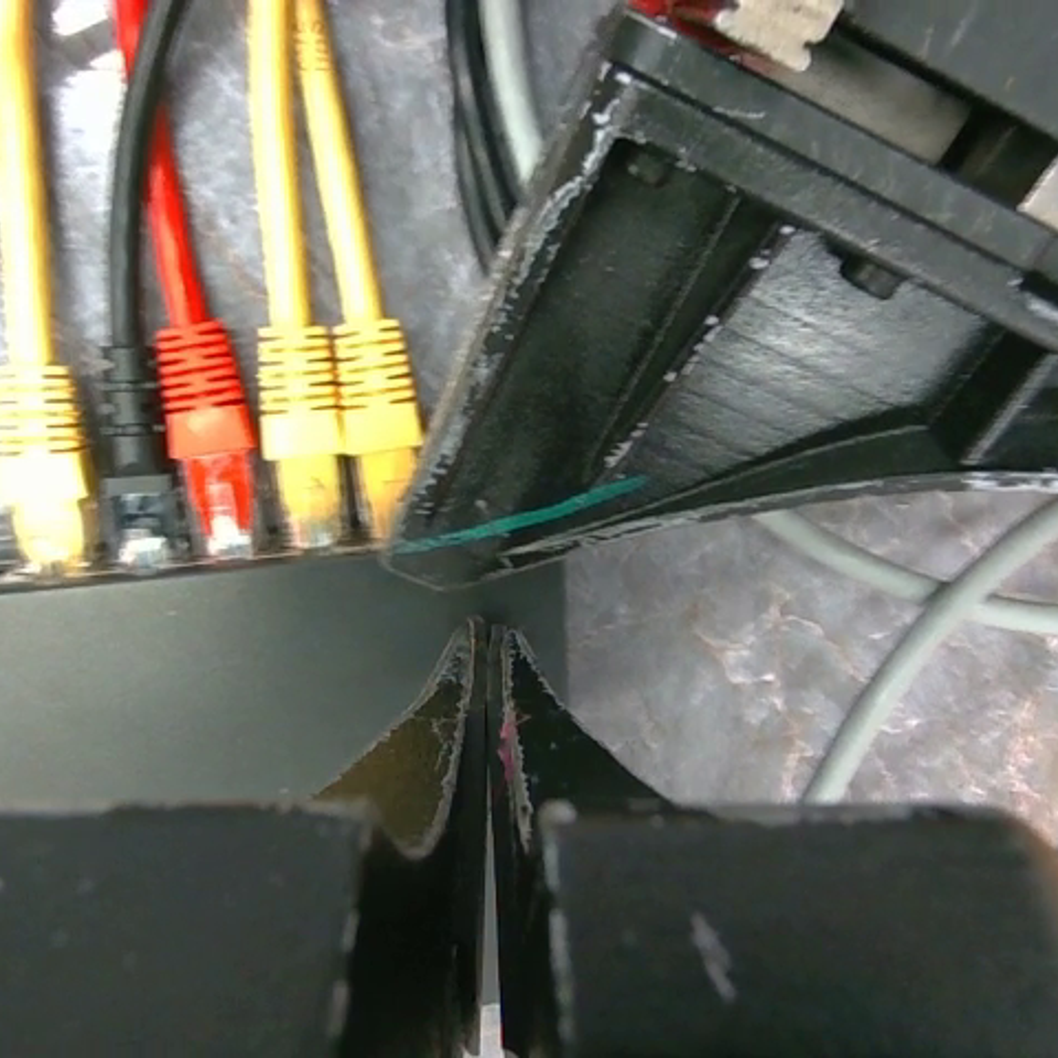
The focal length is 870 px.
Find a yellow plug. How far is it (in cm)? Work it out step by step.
Position in the image: (42, 474)
Edge pixels: (38, 366), (42, 571)
Apparent span = √((42 - 38)² + (571 - 366)²) = 205 px
Real span ≈ 3.4 cm
Depth = focal length × real span / apparent span = 870 × 3.4 / 205 = 14.4 cm
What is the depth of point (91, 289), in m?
0.15
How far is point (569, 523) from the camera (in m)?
0.13
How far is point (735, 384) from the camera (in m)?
0.11
